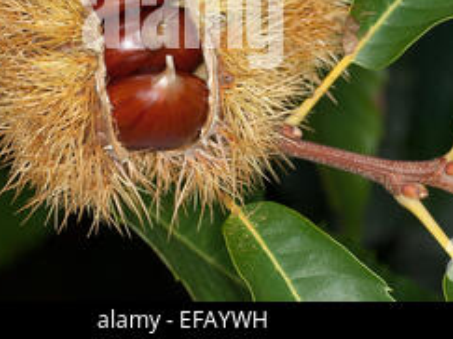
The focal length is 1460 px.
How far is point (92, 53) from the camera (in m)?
0.334
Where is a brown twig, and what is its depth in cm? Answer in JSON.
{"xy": [405, 174], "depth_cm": 34.6}
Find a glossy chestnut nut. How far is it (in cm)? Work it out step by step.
Location: (159, 108)
Edges: (114, 114), (207, 103)
Size in pixels = sqrt((207 - 114)**2 + (114 - 103)**2) = 94 px
Actual size ~ 2.1 cm
Distance = focal length * actual size / size in pixels = 1460 * 2.1 / 94 = 32.6 cm
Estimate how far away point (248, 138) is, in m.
0.339
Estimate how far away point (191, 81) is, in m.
0.337
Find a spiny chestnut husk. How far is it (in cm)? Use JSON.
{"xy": [150, 107], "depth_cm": 33.1}
